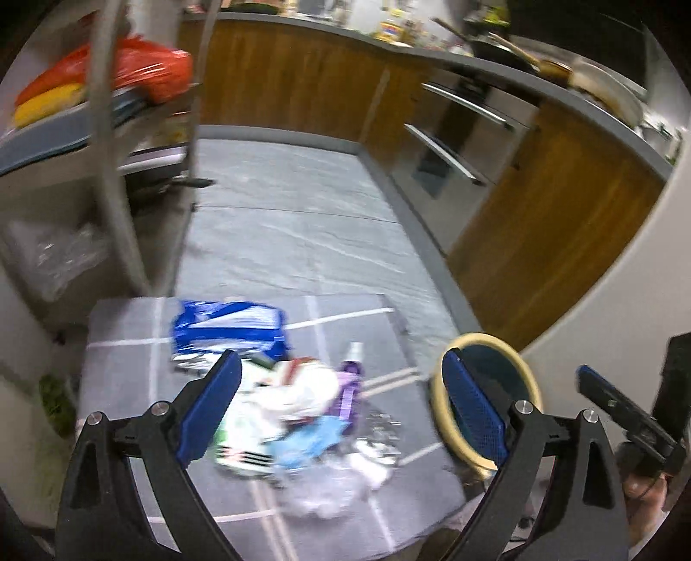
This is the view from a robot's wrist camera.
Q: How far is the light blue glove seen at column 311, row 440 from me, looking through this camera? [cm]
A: 23.6 cm
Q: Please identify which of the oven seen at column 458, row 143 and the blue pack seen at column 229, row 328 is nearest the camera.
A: The blue pack
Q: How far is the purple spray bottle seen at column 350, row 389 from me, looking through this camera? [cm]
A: 31.8 cm
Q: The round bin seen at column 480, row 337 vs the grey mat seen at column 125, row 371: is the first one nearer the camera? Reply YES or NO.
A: NO
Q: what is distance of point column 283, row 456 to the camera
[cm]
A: 21.6 cm
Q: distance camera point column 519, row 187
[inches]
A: 22.0 in
